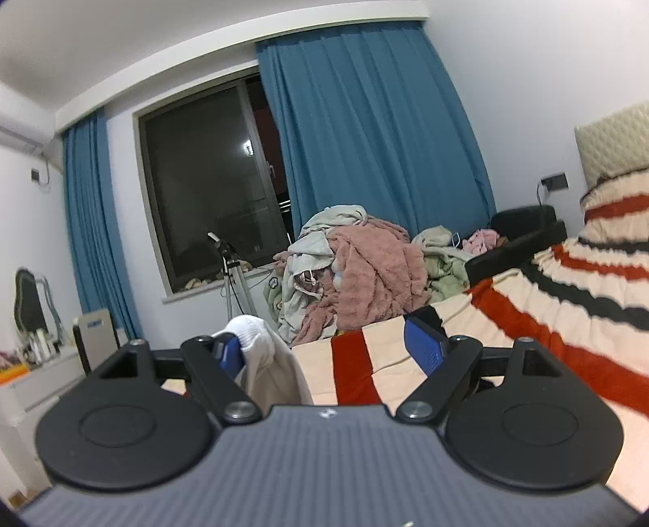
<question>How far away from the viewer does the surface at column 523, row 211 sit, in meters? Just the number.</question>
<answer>1.55</answer>
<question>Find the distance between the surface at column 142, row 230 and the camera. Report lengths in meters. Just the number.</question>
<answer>1.82</answer>
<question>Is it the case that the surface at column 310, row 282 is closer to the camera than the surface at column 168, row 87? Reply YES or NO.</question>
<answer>YES</answer>
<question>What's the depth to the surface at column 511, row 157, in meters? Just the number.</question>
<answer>1.62</answer>
